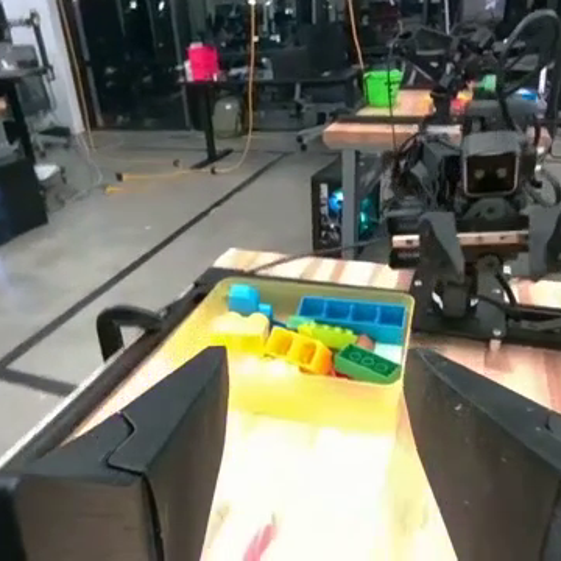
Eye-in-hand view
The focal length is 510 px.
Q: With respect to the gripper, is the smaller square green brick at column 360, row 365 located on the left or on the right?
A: Right.
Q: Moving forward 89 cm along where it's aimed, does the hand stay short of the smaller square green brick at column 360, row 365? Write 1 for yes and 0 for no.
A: 0
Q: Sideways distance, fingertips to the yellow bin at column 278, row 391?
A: 0.9 cm left.
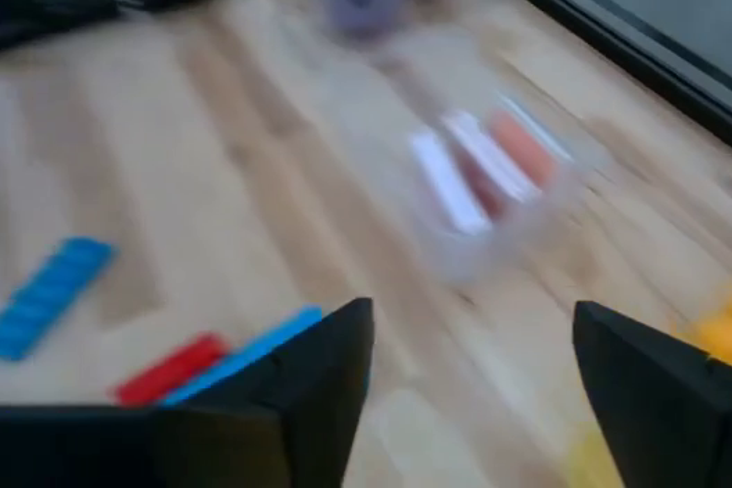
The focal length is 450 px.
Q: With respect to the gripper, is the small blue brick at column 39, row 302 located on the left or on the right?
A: Left.
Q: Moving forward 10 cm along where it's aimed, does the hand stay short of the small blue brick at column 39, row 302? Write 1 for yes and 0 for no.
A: 1
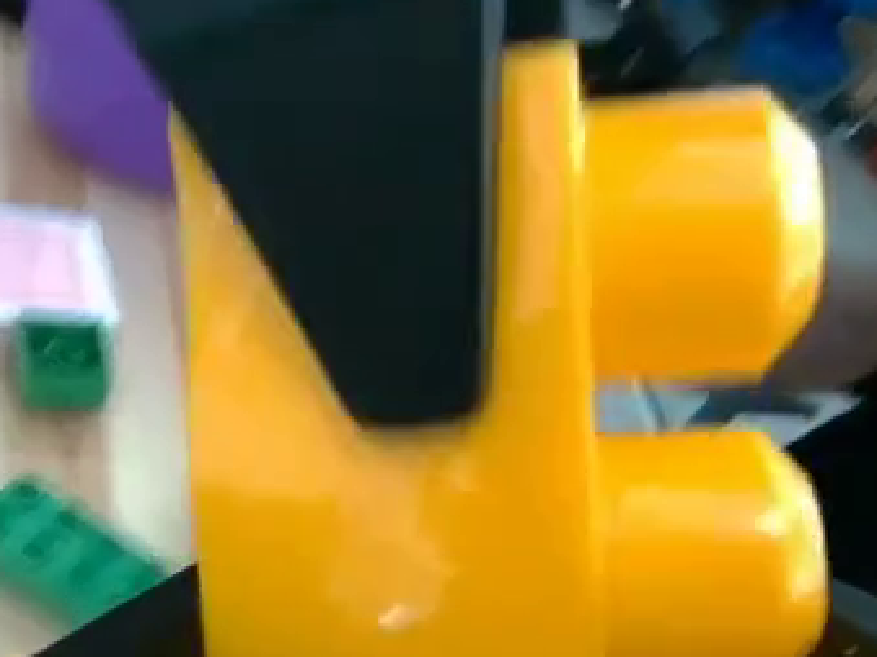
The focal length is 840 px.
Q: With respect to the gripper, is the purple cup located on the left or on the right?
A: Left.
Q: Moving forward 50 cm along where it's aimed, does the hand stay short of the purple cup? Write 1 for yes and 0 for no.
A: 0
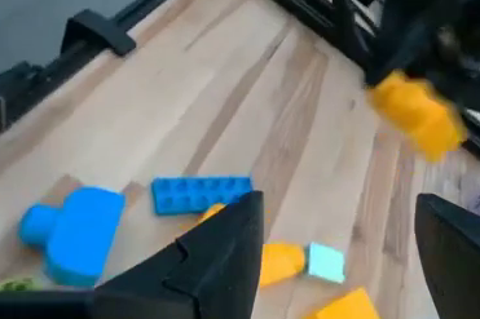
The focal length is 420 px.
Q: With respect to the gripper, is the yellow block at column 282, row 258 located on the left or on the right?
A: Left.
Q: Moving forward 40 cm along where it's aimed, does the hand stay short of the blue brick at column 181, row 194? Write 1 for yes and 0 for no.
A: 0
